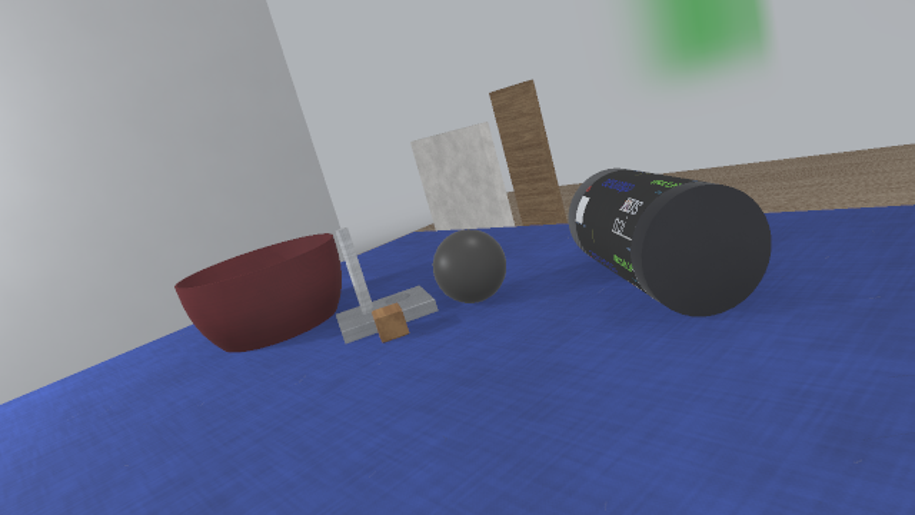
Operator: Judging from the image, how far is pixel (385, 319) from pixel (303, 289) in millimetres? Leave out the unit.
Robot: 100
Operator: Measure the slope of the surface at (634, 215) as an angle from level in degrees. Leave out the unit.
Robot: 46
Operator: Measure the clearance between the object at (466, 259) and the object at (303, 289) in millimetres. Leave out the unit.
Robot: 103
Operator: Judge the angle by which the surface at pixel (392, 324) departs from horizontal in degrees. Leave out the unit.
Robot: 90
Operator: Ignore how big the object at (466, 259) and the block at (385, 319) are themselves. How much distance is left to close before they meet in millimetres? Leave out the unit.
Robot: 32
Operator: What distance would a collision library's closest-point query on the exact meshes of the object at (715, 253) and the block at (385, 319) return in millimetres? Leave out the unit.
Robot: 134
